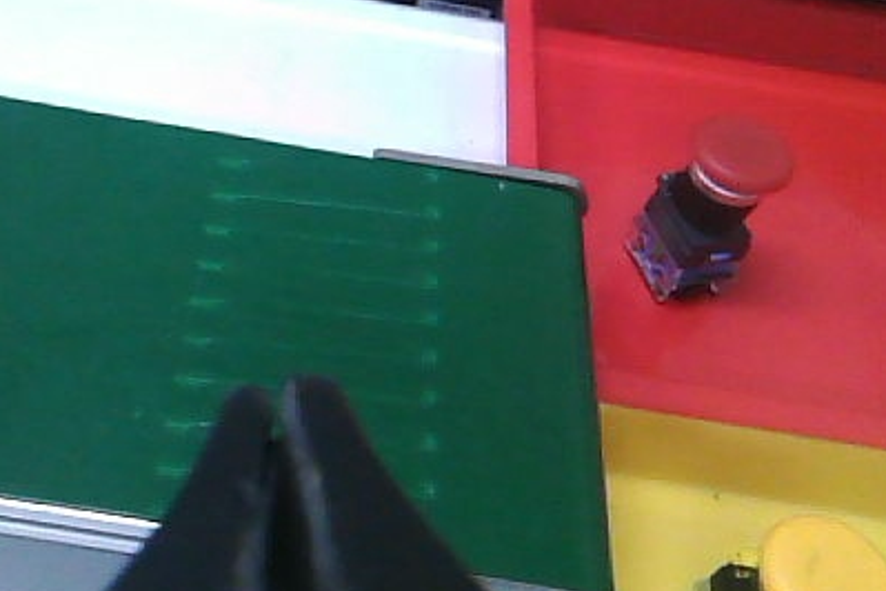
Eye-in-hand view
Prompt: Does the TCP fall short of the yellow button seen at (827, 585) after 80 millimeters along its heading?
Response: yes

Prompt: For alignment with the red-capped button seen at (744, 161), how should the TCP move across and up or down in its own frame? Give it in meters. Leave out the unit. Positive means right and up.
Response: (0.168, -0.063)

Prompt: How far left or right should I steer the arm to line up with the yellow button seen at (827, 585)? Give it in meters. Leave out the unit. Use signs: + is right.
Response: 0.146

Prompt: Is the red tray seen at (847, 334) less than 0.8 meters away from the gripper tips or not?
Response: yes

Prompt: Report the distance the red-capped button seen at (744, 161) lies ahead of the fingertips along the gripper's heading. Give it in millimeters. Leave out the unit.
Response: 267

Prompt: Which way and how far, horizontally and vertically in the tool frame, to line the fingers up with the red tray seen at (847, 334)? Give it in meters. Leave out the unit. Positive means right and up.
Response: (0.227, -0.142)

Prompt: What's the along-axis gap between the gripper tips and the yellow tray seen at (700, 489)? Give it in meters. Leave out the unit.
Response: 0.219

